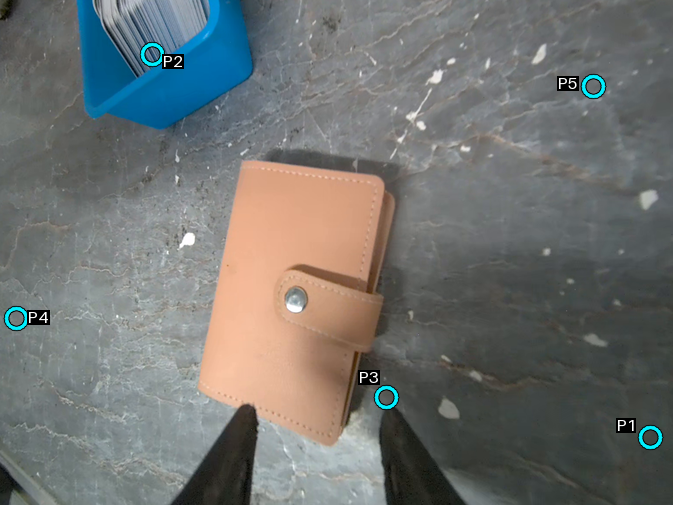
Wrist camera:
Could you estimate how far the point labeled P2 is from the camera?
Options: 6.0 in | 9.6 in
6.0 in
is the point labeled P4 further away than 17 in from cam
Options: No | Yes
No
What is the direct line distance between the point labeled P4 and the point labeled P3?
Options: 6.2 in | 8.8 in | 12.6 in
12.6 in
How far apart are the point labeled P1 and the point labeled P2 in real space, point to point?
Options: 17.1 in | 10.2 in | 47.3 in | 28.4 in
10.2 in
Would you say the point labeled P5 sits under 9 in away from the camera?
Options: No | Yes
Yes
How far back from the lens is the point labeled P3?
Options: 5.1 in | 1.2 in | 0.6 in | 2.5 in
5.1 in
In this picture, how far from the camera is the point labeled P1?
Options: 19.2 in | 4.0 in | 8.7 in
4.0 in
